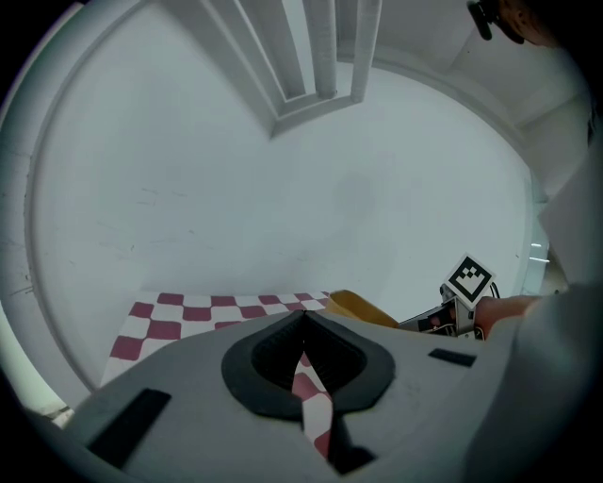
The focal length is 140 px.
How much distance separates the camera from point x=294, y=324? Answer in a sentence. The distance between the camera and point x=294, y=324 comes out to 0.089 m.
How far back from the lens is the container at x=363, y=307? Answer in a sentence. The container at x=363, y=307 is at a depth of 0.269 m.
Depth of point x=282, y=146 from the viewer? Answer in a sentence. The image puts point x=282, y=146 at a depth of 0.792 m.
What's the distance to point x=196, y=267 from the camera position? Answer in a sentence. Point x=196, y=267 sits 0.531 m from the camera.
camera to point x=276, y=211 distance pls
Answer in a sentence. The depth of point x=276, y=211 is 0.813 m.
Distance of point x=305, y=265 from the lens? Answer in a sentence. In camera coordinates, point x=305, y=265 has a depth of 0.802 m.
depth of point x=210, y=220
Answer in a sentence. From where the picture was taken, point x=210, y=220 is about 0.558 m away.
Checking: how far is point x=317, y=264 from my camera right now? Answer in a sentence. From the look of it, point x=317, y=264 is 0.791 m from the camera.
